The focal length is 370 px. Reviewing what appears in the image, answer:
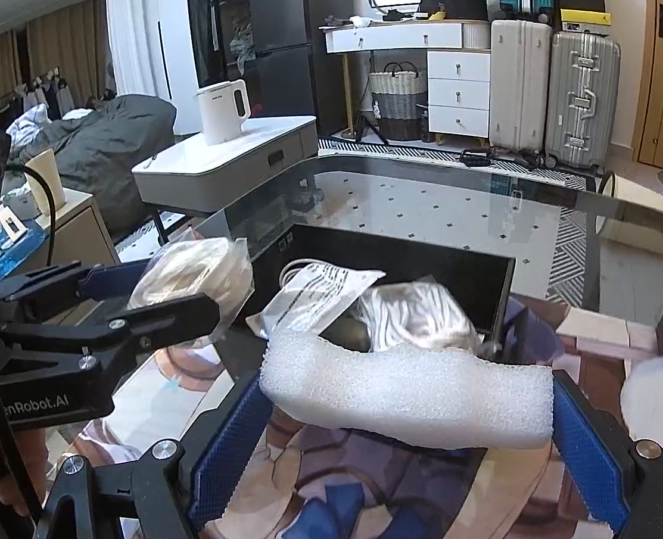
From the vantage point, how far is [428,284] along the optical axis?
22.8cm

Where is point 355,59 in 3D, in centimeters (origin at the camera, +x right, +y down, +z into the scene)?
(9.8, -140.7, 216.6)

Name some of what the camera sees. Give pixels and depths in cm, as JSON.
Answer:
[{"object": "white kettle", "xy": [223, 112], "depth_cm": 123.9}, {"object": "white foam block", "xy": [407, 395], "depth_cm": 9.6}, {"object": "printed plastic bag", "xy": [324, 293], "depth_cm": 24.7}, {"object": "printed mat", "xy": [377, 520], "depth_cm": 16.9}, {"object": "black tray", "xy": [437, 270], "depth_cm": 25.4}]

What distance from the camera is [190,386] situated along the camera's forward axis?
27.2 cm

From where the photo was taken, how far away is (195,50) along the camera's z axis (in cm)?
252.4

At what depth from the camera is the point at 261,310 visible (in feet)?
0.91

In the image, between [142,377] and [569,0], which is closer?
[142,377]

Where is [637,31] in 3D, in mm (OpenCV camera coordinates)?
(1608, -1402, 1167)

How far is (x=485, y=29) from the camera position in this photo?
143.5 centimetres

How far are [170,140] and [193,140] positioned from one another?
1.487 feet

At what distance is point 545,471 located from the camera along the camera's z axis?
0.17 m

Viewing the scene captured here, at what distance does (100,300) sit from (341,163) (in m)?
0.54

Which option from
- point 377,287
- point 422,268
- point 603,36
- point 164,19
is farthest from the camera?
point 164,19

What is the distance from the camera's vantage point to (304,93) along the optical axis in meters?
2.16

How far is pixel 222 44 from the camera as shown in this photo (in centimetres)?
240.6

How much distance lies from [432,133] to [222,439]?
2143 millimetres

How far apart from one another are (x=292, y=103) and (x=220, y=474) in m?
2.49

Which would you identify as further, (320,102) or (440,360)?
(320,102)
